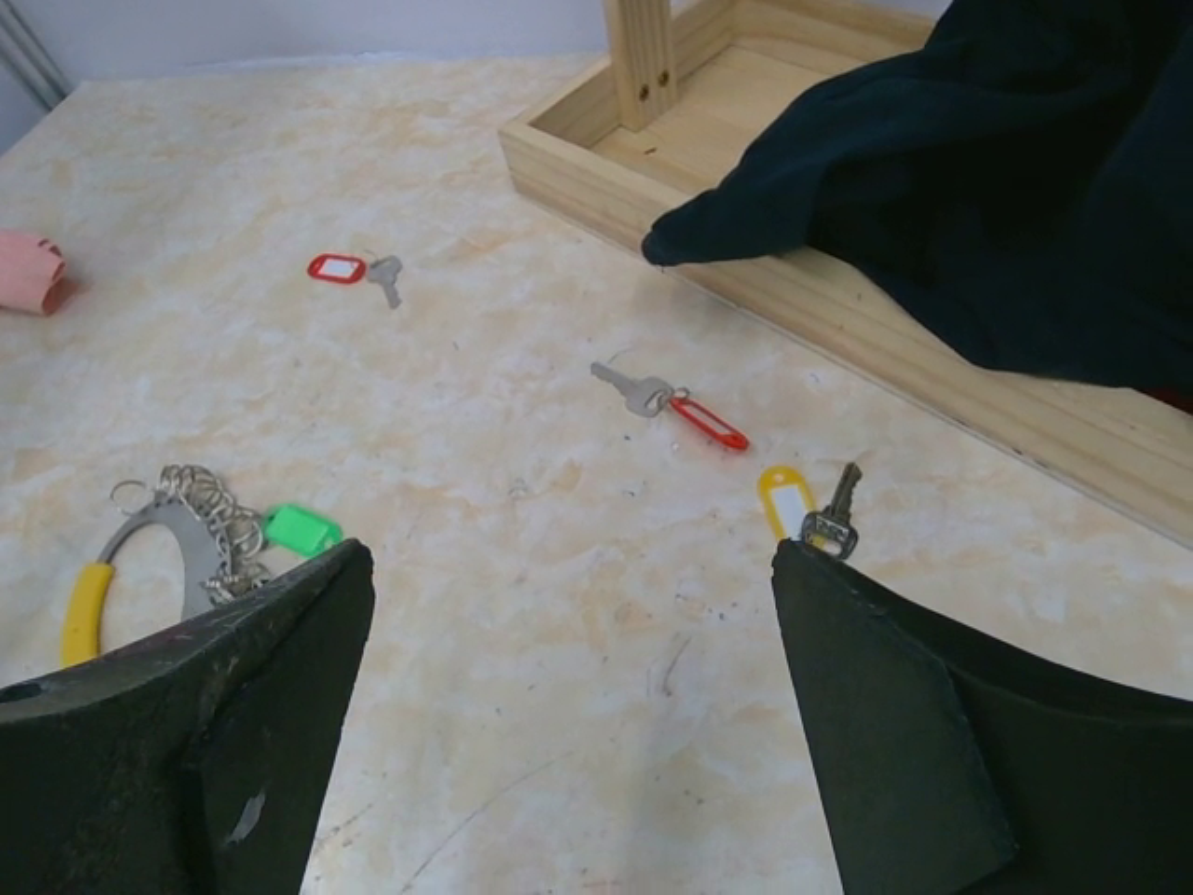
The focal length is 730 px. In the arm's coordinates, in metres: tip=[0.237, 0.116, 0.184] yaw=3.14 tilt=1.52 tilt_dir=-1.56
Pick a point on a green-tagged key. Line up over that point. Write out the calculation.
Green-tagged key: at (295, 530)
Going straight down, the gripper lands at: (664, 769)
Error right in the picture ≈ -0.187 m
Error up in the picture ≈ 0.127 m
Picture right, in the arm's axes = (cos(yaw), sin(yaw)) = (cos(3.14), sin(3.14)) = (-1.000, 0.002)
Picture up, in the arm's axes = (-sin(yaw), cos(yaw)) = (-0.002, -1.000)
Move = error right · picture right + error up · picture up = -0.187 · (-1.000, 0.002) + 0.127 · (-0.002, -1.000) = (0.187, -0.127) m
New position = tip + move = (0.237, 0.116) + (0.187, -0.127) = (0.424, -0.011) m
Distance to move = √(0.187² + (-0.127)²) = 0.226 m
Lined up already (within 0.02 m)? 0.226 ≥ 0.02, so no
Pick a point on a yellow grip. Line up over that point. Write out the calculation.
Yellow grip: at (81, 629)
Going straight down, the gripper lands at: (664, 769)
Error right in the picture ≈ -0.294 m
Error up in the picture ≈ 0.079 m
Picture right, in the arm's axes = (cos(yaw), sin(yaw)) = (cos(3.14), sin(3.14)) = (-1.000, 0.002)
Picture up, in the arm's axes = (-sin(yaw), cos(yaw)) = (-0.002, -1.000)
Move = error right · picture right + error up · picture up = -0.294 · (-1.000, 0.002) + 0.079 · (-0.002, -1.000) = (0.294, -0.080) m
New position = tip + move = (0.237, 0.116) + (0.294, -0.080) = (0.531, 0.036) m
Distance to move = √(0.294² + (-0.080)²) = 0.305 m
Lined up already (within 0.02 m)? 0.305 ≥ 0.02, so no
